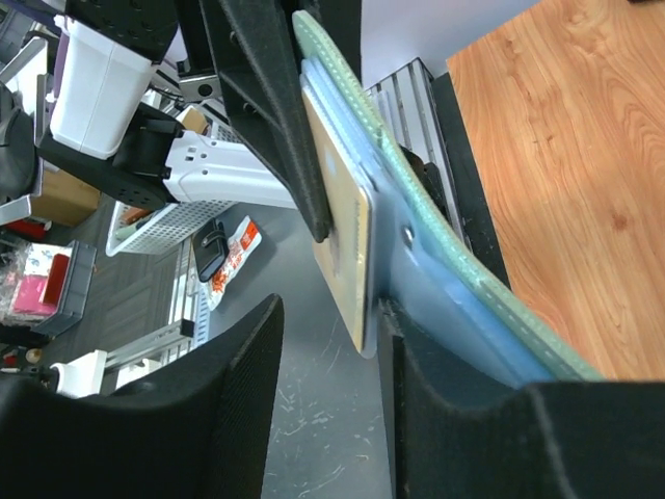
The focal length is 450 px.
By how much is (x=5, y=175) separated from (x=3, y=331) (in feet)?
12.13

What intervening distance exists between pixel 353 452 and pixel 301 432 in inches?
3.26

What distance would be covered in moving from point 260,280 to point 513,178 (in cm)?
41.4

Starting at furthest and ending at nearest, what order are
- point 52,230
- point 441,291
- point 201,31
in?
1. point 52,230
2. point 201,31
3. point 441,291

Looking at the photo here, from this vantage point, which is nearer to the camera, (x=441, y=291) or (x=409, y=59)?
(x=441, y=291)

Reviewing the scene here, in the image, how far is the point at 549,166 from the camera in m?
0.48

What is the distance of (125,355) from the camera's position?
0.88 metres

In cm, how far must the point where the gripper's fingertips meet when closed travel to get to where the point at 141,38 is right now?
22.2

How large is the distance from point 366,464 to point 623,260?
332 mm

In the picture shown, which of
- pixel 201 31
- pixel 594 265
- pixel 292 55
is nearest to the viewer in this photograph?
pixel 292 55

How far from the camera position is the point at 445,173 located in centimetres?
57.4

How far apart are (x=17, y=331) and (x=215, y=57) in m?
4.10

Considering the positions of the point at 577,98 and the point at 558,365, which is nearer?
the point at 558,365

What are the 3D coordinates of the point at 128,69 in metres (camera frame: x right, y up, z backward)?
(-0.139, 0.123, -0.307)

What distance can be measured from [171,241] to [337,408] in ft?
1.80

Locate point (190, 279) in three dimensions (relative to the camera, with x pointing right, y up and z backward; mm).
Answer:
(-269, -57, -863)

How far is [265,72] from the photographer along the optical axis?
0.14m

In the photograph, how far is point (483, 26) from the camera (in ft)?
2.09

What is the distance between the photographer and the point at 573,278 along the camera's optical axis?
0.42 metres

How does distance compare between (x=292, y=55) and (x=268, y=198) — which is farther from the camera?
(x=268, y=198)

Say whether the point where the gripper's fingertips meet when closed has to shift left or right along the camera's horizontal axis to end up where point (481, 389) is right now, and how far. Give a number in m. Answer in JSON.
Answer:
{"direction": "right", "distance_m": 0.025}

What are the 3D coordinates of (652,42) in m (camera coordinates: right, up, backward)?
(0.339, 0.220, -0.456)

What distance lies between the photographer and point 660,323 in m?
0.36

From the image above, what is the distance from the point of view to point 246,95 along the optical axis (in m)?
0.16

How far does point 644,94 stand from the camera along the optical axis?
0.44m

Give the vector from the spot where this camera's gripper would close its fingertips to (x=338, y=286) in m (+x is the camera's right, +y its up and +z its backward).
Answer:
(0.002, 0.005, -0.015)

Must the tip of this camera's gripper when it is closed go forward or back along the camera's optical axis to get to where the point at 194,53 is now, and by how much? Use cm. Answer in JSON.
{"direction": "forward", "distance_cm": 3.2}
